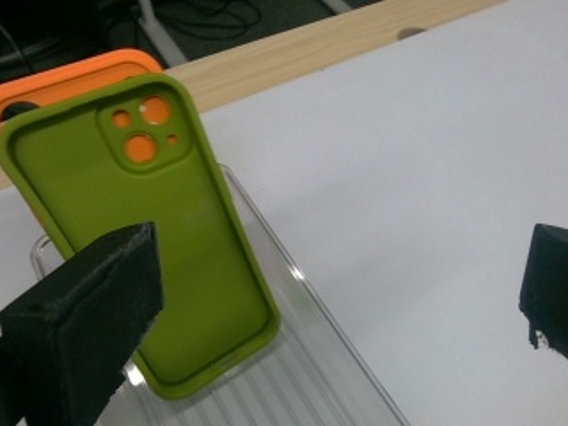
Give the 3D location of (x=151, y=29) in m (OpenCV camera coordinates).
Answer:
(-0.490, -0.685, 1.460)

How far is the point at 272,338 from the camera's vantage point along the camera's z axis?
0.23 m

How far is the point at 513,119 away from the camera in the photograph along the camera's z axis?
0.34 meters

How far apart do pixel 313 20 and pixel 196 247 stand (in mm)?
1609

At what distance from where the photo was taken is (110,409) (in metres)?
0.21

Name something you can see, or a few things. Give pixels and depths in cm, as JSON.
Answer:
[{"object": "tray", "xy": [322, 373], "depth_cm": 22.2}, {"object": "orange phone case", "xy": [64, 80], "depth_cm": 17.3}, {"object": "green phone case", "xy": [192, 247], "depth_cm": 19.7}]

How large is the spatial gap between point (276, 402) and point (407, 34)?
41.3 cm

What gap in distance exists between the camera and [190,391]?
0.21 m

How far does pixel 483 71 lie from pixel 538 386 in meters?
0.29

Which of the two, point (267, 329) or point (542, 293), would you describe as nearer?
point (542, 293)

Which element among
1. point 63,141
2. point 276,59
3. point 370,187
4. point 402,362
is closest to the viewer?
point 63,141

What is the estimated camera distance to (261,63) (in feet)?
1.33

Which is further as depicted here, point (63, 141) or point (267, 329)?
point (267, 329)

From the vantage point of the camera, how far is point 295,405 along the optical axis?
8.39 inches

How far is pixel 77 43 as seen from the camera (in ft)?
4.78

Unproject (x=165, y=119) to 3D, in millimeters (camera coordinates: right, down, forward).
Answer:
(-53, -42, 178)

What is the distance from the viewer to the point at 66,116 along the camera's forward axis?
16.3cm
